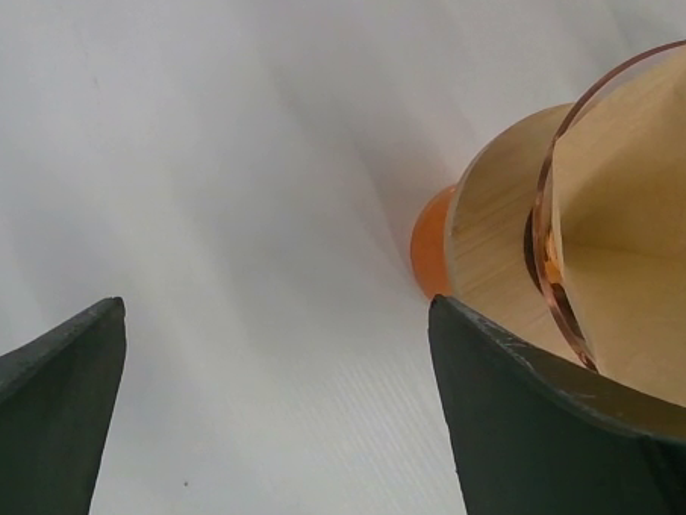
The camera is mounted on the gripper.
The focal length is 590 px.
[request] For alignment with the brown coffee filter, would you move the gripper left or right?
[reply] right
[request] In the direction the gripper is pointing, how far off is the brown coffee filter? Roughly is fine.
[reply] roughly 7 centimeters
